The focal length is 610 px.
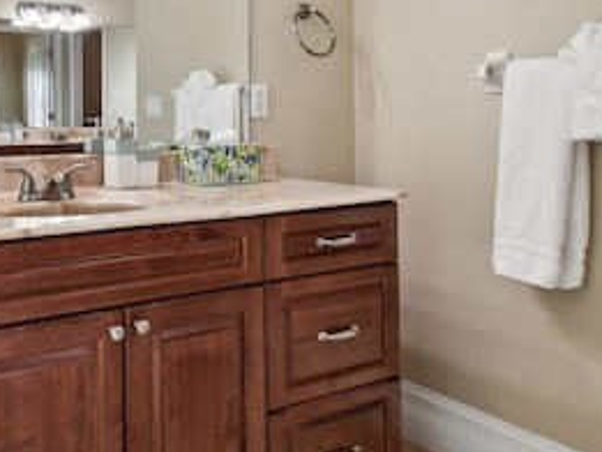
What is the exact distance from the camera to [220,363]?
4.67 feet

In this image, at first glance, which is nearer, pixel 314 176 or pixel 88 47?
pixel 88 47

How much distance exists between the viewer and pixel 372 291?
1.75 meters

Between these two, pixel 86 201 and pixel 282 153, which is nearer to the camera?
pixel 86 201

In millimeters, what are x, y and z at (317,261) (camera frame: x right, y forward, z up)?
(20, 1602, -79)

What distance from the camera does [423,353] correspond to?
2424 millimetres

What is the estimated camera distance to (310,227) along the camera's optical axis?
1574 millimetres

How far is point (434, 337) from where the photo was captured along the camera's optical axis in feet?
7.81

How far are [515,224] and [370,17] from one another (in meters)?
0.91

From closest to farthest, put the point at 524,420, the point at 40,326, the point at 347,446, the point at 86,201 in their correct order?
the point at 40,326 < the point at 86,201 < the point at 347,446 < the point at 524,420

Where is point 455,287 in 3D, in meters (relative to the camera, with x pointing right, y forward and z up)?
(0.47, 2.30, -0.18)

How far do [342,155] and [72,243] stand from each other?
146 cm

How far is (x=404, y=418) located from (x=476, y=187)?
880 mm

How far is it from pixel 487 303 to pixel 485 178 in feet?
1.29

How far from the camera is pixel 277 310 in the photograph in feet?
5.02

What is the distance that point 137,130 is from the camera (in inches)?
72.7

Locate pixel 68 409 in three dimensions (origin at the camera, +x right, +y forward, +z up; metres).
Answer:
(-0.45, 1.17, -0.36)

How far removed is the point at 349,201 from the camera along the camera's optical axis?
1651 mm

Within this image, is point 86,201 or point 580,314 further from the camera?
point 580,314

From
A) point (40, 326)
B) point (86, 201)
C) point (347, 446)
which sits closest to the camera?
point (40, 326)

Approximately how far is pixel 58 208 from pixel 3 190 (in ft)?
0.80

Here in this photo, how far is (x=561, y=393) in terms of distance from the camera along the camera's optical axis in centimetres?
209

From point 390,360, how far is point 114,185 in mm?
889
